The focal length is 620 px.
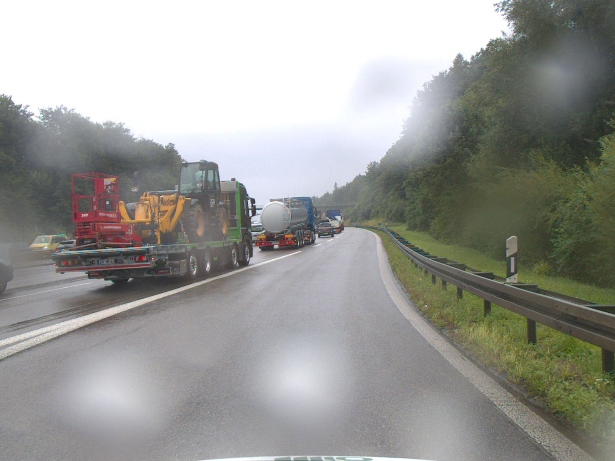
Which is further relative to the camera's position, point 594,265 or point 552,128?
point 552,128

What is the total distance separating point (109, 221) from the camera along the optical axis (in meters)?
15.2

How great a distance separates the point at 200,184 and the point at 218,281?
374 cm

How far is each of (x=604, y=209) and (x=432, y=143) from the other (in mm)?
30711

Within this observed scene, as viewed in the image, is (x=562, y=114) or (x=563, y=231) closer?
(x=563, y=231)

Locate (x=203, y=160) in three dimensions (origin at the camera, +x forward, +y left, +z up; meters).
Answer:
(19.93, 3.35, 2.14)

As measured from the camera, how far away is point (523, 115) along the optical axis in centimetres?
3008

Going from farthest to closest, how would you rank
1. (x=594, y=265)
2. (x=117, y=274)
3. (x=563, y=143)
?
(x=563, y=143) → (x=594, y=265) → (x=117, y=274)

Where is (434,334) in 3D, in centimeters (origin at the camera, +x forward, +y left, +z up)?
(865, -176, -138)

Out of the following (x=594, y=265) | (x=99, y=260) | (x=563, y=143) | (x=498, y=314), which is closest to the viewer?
(x=498, y=314)

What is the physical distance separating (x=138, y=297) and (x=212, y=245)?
6.17m

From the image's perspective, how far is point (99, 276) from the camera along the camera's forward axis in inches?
646

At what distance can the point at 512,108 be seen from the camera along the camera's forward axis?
3007 cm

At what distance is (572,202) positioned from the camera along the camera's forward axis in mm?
18542

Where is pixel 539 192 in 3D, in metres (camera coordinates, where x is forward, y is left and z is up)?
(21.41, -7.91, 1.23)

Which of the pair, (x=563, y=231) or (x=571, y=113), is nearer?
(x=563, y=231)

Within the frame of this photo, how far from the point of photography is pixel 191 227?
60.3 ft

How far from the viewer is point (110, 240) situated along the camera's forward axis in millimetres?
16124

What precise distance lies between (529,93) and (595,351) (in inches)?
1029

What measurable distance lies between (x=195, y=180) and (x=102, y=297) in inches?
177

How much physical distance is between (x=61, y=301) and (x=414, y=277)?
342 inches

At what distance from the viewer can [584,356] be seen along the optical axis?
6.53 m

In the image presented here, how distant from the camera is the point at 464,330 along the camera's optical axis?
863 centimetres
